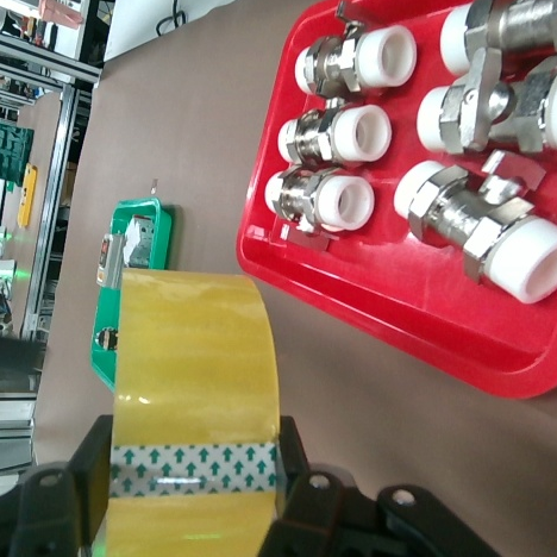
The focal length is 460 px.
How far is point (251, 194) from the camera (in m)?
0.494
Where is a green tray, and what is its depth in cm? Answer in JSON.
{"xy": [145, 206], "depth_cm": 78.7}
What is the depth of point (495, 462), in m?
0.268
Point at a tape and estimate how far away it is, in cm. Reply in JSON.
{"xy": [195, 426], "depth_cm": 13.6}
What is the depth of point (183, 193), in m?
0.710
